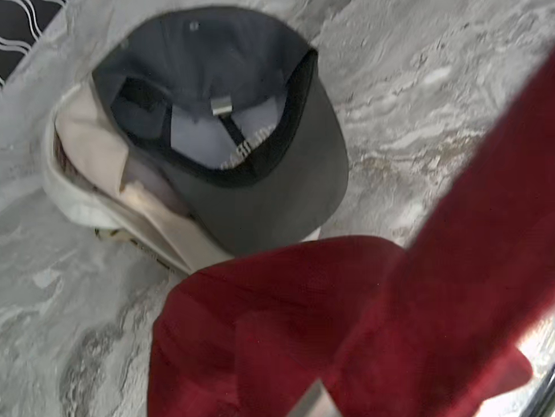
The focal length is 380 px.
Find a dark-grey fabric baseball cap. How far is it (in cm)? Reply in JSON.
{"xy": [211, 94], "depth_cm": 39.4}
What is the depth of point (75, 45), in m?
0.497
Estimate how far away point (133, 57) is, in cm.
34.6
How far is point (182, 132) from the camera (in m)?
0.400
